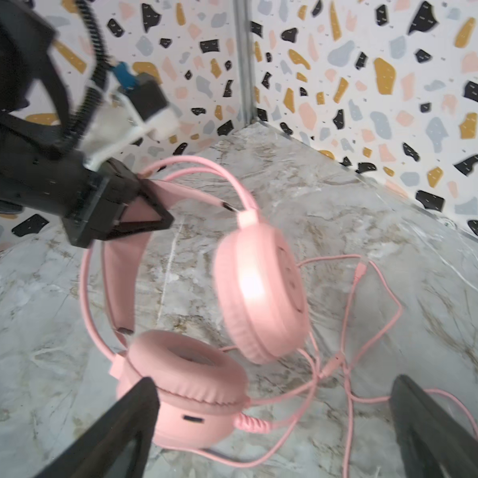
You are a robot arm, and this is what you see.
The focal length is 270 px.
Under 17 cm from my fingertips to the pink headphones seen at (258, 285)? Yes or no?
Yes.
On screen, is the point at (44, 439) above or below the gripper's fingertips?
Below.
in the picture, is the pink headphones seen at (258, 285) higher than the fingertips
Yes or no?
Yes.
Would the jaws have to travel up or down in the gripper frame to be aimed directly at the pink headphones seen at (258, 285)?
Down.
